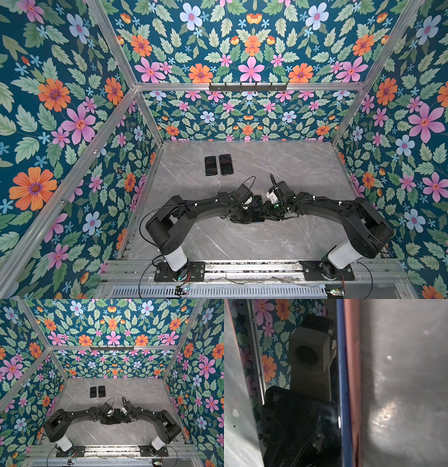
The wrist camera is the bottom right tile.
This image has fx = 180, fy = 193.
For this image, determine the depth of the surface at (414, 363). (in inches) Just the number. 2.7
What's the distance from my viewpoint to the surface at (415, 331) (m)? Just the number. 0.065
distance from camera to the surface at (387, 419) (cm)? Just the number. 8.0
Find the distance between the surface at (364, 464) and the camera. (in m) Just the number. 0.095
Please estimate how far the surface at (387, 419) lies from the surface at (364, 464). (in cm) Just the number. 3.1
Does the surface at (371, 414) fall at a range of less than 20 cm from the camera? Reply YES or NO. YES
